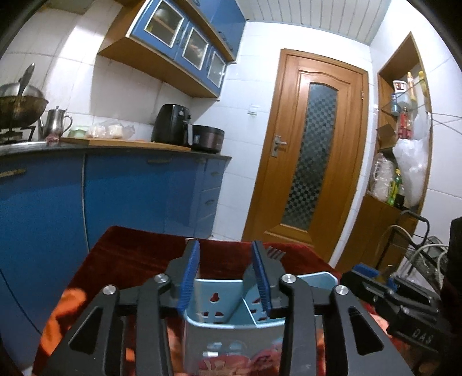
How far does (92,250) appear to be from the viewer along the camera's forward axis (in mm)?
274

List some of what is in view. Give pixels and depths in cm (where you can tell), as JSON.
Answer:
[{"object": "red cloth", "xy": [139, 252], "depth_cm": 32.3}, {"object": "light blue utensil holder", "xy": [231, 315], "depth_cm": 17.7}, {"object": "air fryer", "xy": [172, 125], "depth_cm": 102.6}, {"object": "wire rack", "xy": [422, 255]}, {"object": "wooden door", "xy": [306, 156], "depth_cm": 132.7}]

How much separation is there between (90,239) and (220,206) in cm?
124.1

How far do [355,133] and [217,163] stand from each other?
3.921ft

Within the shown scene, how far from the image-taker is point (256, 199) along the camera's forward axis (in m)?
1.519

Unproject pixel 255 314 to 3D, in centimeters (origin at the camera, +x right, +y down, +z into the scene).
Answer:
(3.5, 14.5, 18.6)

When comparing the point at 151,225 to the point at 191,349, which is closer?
the point at 191,349

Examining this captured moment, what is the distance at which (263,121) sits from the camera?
4.551ft

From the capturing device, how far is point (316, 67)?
1.119 meters

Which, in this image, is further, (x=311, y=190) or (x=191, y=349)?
(x=311, y=190)

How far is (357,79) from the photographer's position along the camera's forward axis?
3.266 feet

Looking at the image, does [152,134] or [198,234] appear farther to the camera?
[198,234]

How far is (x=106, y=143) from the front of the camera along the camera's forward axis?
0.445 m

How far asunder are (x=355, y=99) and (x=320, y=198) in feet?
3.110

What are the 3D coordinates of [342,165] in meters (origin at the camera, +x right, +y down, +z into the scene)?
(0.946, -0.267, 1.220)

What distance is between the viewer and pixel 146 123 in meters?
1.150

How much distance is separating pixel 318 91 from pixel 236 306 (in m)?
1.625

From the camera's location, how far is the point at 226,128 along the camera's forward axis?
1.501 meters
